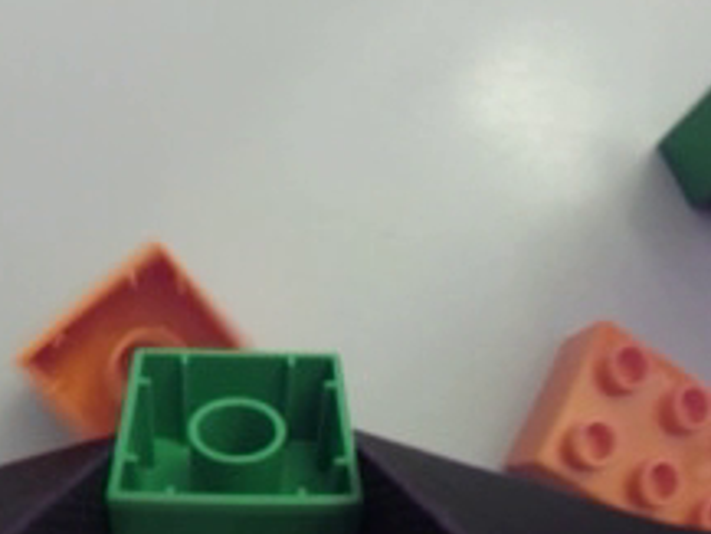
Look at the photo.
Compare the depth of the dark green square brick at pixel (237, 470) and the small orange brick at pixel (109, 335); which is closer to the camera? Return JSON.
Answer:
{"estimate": "dark green square brick"}
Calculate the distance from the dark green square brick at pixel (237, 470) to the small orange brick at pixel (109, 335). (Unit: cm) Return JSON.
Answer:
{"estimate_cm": 4.0}
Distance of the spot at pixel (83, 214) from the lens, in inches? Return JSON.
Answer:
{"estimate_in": 5.9}
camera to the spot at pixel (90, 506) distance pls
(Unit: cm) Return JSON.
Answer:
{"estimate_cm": 8.0}
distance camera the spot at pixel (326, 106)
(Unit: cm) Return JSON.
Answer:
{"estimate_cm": 16.5}
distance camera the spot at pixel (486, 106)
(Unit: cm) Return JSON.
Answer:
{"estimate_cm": 17.0}
